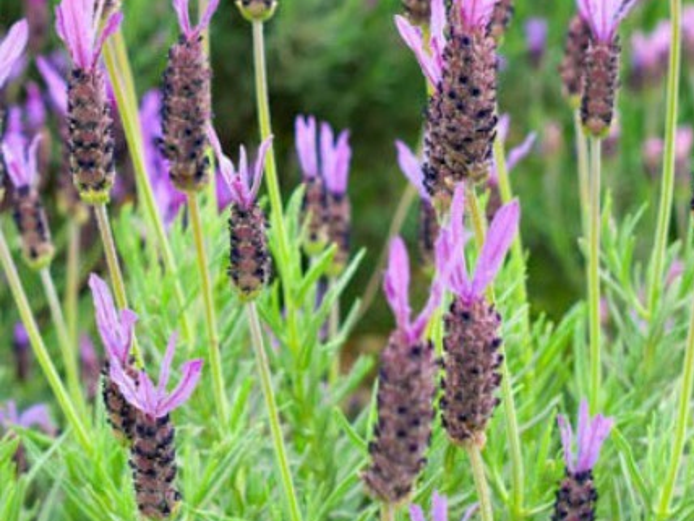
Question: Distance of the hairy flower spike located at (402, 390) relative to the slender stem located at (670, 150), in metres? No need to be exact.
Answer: Somewhere around 0.13 m.

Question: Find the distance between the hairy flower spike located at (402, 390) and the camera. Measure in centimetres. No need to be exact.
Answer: It's about 38 cm away.

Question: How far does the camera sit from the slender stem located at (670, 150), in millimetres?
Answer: Around 487 mm.

